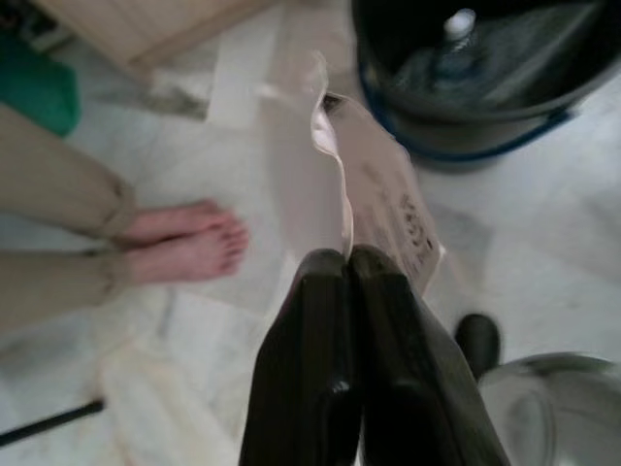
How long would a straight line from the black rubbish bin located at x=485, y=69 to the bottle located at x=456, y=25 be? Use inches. Straight line: 3.0 inches.
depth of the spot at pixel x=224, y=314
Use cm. The spot at pixel x=224, y=314 sits about 75.4 centimetres away.
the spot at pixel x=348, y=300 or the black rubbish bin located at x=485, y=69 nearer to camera The spot at pixel x=348, y=300, by the look of it.
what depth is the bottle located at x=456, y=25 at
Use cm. That's 57.1 centimetres.
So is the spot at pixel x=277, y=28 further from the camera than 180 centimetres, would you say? nope
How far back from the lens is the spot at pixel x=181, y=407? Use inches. It's 29.9 inches away.
